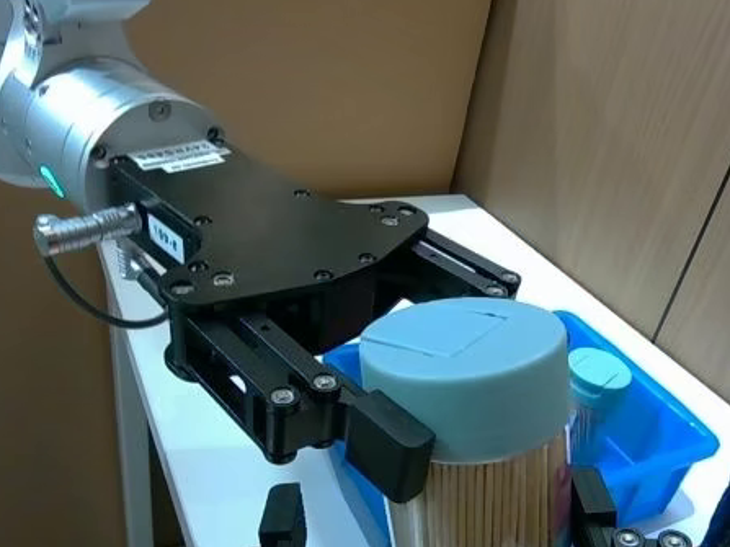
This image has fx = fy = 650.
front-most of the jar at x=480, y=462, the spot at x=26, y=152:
The jar at x=480, y=462
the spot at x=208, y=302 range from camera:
16 cm
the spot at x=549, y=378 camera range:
14 cm
